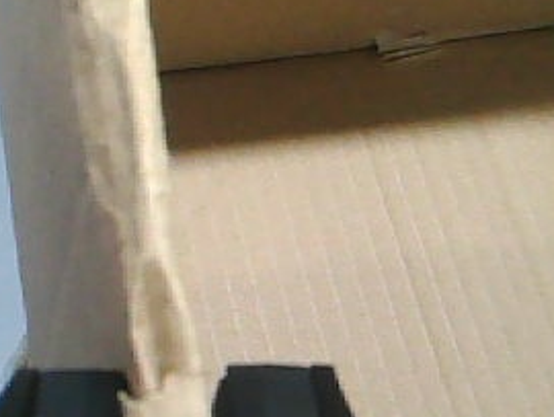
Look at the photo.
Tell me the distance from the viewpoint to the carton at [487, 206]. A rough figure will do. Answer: About 36 cm.
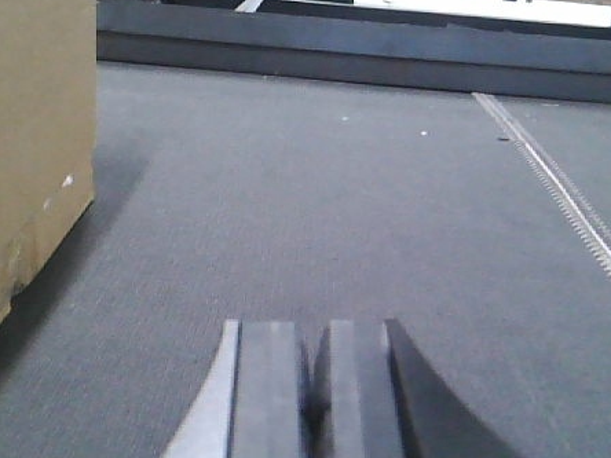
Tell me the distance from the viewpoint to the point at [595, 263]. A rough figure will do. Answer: About 50 cm.
